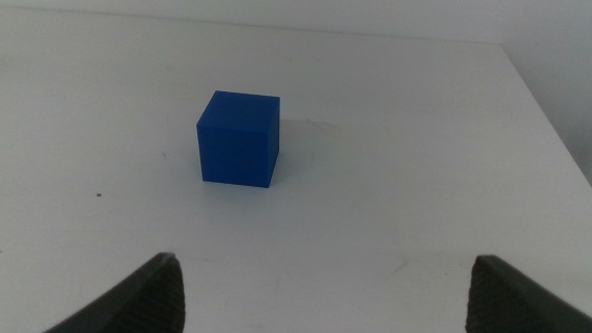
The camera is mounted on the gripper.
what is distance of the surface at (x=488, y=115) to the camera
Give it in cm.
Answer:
about 47.9 cm
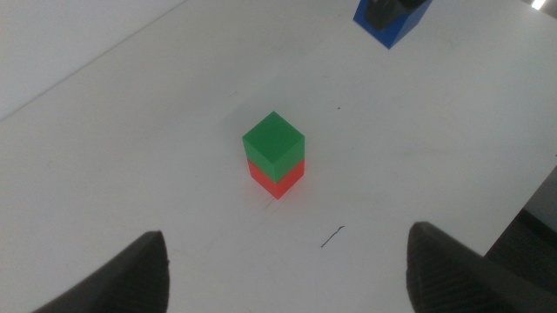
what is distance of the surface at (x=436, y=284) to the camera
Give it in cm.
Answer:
about 10.1 cm
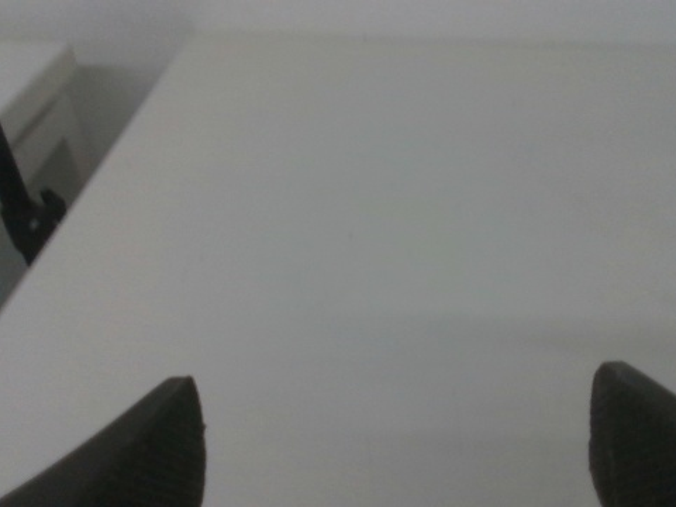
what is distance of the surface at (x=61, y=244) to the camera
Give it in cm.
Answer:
about 38.3 cm
